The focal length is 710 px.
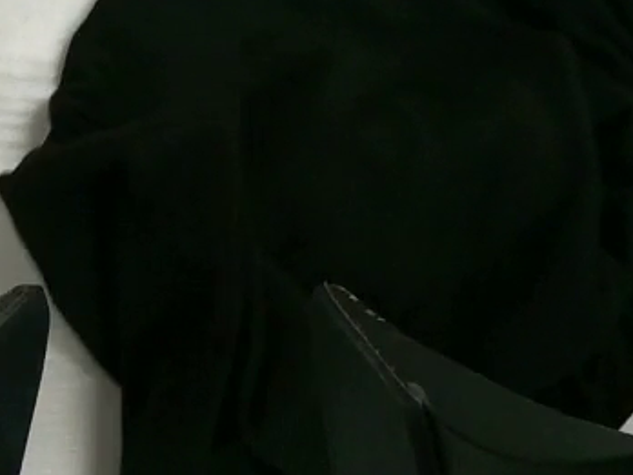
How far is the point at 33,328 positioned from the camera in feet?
0.44

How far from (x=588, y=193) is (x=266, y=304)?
118 mm

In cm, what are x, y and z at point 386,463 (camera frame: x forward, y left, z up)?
(9.2, -0.8, -2.8)

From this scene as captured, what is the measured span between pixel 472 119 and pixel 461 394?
6.30 inches

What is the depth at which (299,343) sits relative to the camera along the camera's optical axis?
18.7cm

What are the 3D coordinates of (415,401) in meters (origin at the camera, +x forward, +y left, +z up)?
(0.086, -0.011, -0.019)

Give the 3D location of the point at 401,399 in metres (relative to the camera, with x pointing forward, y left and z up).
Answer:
(0.087, -0.010, -0.019)

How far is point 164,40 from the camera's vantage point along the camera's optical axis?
0.658ft

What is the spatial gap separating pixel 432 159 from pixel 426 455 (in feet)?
0.53

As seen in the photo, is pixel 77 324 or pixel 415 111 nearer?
pixel 77 324

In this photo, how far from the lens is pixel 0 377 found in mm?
112

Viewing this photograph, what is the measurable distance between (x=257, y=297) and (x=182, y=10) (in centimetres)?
8.9

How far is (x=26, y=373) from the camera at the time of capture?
129 mm

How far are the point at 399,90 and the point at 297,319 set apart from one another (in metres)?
0.09

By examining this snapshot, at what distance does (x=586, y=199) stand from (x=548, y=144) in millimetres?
21

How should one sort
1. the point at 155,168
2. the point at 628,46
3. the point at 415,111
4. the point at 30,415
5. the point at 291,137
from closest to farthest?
the point at 30,415
the point at 155,168
the point at 291,137
the point at 415,111
the point at 628,46

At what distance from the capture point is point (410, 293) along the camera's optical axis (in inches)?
8.78

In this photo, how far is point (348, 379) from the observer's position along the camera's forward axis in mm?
113

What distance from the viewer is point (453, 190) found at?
23.0 centimetres

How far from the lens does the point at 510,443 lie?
6.9 cm

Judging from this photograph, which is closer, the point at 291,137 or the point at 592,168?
the point at 291,137

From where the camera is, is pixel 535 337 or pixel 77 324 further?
pixel 535 337

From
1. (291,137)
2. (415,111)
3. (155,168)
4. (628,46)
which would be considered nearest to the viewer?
(155,168)
